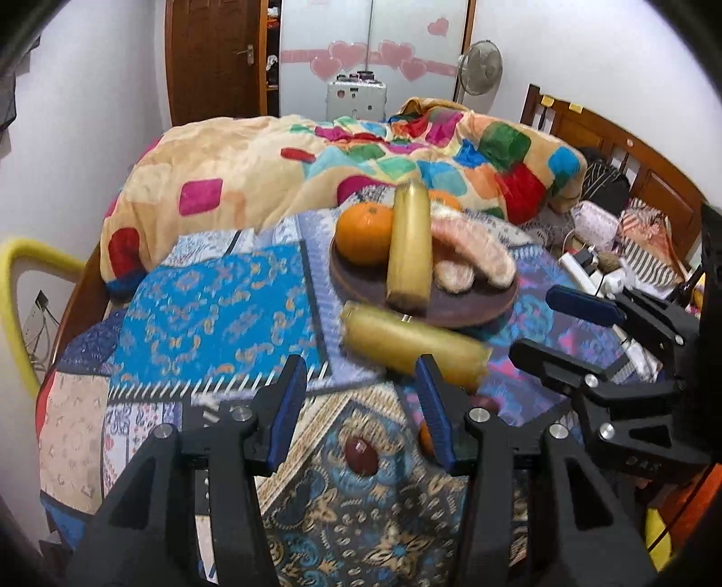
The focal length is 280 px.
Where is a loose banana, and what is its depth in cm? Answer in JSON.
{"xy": [413, 346], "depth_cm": 18.0}
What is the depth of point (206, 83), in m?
1.60
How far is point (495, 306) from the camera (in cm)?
22.7
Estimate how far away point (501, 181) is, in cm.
58.5
